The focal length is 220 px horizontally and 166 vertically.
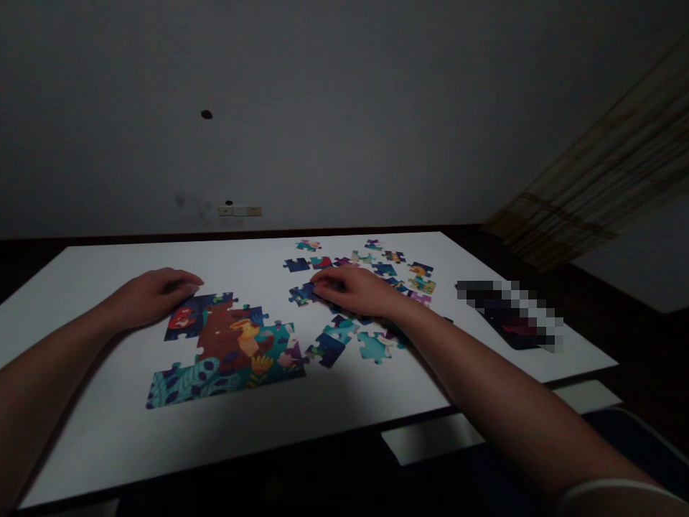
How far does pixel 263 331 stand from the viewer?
320mm

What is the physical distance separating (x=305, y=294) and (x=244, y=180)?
1.25m

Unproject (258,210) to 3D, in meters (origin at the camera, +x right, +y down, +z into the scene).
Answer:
(-0.555, -0.402, 1.342)

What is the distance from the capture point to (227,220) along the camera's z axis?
128.0 cm

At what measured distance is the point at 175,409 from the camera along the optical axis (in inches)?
8.82

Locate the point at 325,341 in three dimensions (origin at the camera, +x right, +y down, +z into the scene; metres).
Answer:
(-0.030, 0.160, 0.327)

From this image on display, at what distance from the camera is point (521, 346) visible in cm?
38.9

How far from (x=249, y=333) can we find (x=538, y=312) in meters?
0.47

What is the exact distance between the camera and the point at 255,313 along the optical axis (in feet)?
1.12

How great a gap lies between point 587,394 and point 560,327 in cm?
49.4

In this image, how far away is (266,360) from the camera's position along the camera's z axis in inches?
11.27

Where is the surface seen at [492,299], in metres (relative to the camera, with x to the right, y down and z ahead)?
(0.260, 0.097, 0.441)

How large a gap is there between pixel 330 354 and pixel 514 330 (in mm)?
306

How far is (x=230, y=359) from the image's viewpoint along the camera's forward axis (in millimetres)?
277

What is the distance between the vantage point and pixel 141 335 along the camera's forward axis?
27.7 centimetres

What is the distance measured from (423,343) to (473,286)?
0.24 metres

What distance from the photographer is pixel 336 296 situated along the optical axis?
1.110ft
